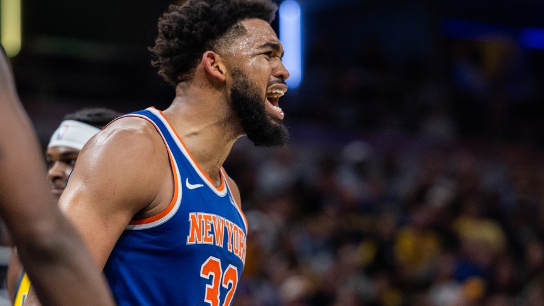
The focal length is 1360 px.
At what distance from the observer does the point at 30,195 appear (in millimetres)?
2369

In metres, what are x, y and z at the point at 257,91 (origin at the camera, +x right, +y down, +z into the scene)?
(-0.07, -0.27, 6.02)

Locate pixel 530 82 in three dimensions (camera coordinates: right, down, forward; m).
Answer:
(5.50, -1.51, 28.86)

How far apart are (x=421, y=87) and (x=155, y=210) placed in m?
20.4

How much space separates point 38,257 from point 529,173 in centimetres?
2209

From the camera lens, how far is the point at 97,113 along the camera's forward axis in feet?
25.8

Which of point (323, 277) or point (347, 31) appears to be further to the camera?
point (347, 31)

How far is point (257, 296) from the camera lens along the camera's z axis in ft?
47.0

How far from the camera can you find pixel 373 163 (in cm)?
2231

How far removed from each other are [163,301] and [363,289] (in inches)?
429

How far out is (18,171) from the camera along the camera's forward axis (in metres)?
2.35

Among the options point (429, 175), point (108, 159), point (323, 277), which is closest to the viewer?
point (108, 159)

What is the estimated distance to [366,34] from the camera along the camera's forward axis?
99.0 feet

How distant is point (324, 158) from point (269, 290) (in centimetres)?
700

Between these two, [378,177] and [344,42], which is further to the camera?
[344,42]

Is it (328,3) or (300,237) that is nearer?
(300,237)

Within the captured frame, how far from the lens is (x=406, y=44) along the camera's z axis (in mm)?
29141

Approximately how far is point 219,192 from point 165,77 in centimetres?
77

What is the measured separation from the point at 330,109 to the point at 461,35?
8380mm

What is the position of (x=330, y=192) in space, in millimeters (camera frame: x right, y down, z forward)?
(817, 548, 18891)

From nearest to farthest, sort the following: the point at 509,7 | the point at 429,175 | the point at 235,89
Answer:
the point at 235,89, the point at 429,175, the point at 509,7

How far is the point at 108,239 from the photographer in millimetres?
4656

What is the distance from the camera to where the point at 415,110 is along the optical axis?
24281mm
